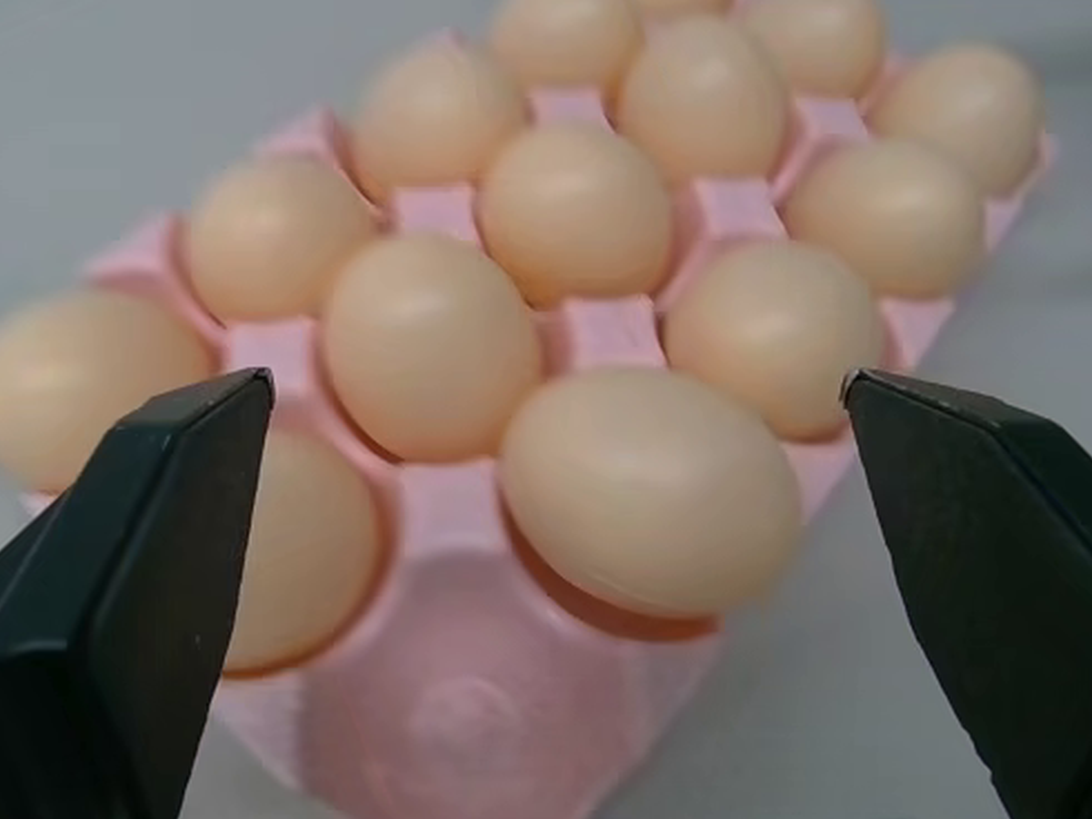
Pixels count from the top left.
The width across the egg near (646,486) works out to 4.9 centimetres.
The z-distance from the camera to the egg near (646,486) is 13.2 centimetres.
